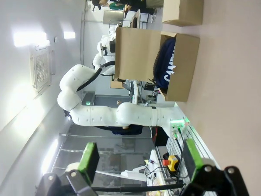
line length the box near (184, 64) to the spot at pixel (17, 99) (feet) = 7.6
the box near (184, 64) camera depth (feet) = 1.6
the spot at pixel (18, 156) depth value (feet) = 6.3
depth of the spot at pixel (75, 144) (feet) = 12.6
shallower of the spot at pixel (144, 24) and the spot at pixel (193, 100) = spot at pixel (193, 100)
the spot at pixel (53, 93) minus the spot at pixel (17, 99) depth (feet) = 4.4
